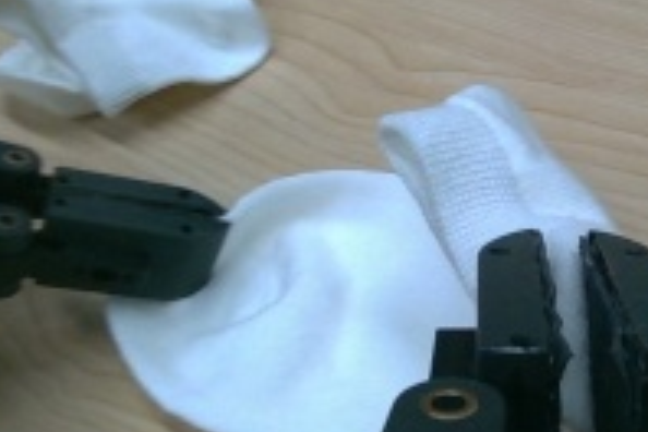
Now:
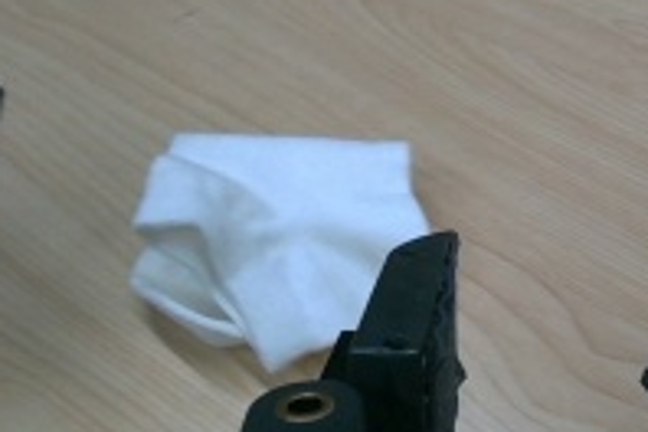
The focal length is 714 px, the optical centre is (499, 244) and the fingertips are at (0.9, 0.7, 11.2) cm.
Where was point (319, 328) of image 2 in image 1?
[146, 74]
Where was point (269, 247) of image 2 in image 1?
[98, 17]
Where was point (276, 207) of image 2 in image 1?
out of view
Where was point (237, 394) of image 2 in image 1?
[86, 149]
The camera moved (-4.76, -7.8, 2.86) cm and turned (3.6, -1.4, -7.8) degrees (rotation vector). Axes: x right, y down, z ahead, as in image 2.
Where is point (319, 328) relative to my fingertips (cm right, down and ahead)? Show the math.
In image 1: (146, 74)
Lens distortion: small
Corrected for the turn = (146, 74) rotated by (-3.6, 1.4, 7.8) degrees = (195, 79)
Disparity in y = 79 - 328 = -249 px
Pixels from centre = 79 - 244 = -165 px
Depth = (focal length · move down - pixels from centre · move ahead) / disparity = (714 · (-7.8) - (-165) · 2.86) / (-249) = (-5569.2 - (-471.9)) / (-249) = -5097.3 / (-249) = 20.5 cm
Right of the camera = (x - centre x) · depth / focal length = (319 - 499) · 20.5 / 714 = -5.2 cm
Down from the camera = (y - centre y) · depth / focal length = (328 - 244) · 20.5 / 714 = 2.4 cm
From the fingertips = (right, down, depth) - fingertips = (-5.2, 2.4, 20.5) - (0.9, 0.7, 11.2) = (-6.1, 1.7, 9.3) cm
If I closed now, would that point be between the fingertips? no
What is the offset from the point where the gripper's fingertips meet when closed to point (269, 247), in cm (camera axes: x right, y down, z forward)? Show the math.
In image 1: (98, 17)
Lens distortion: small
Corrected for the turn = (98, 17) rotated by (-3.6, 1.4, 7.8) degrees = (158, 19)
Disparity in y = 19 - 247 = -228 px
Pixels from centre = 19 - 244 = -225 px
Depth = (focal length · move down - pixels from centre · move ahead) / disparity = (714 · (-7.8) - (-225) · 2.86) / (-228) = (-5569.2 - (-643.5)) / (-228) = -4925.7 / (-228) = 21.6 cm
Right of the camera = (x - centre x) · depth / focal length = (269 - 499) · 21.6 / 714 = -7.0 cm
Down from the camera = (y - centre y) · depth / focal length = (247 - 244) · 21.6 / 714 = 0.1 cm
From the fingertips = (right, down, depth) - fingertips = (-7.0, 0.1, 21.6) - (0.9, 0.7, 11.2) = (-7.9, -0.6, 10.4) cm
If I closed now, would that point be between the fingertips? no
